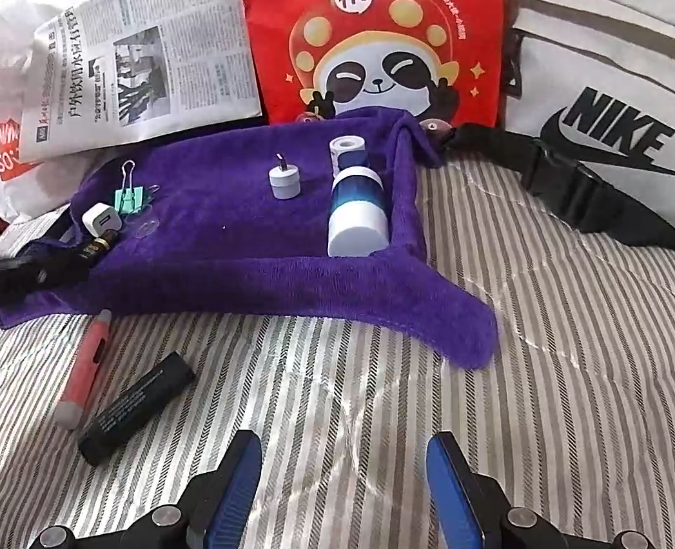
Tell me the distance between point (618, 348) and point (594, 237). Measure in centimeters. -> About 10.7 cm.
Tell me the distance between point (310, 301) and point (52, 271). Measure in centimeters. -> About 14.3 cm.
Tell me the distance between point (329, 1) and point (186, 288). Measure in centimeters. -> About 27.3 cm.
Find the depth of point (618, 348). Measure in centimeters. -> About 17.9 cm.
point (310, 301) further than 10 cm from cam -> Yes.
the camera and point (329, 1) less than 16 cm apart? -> No.
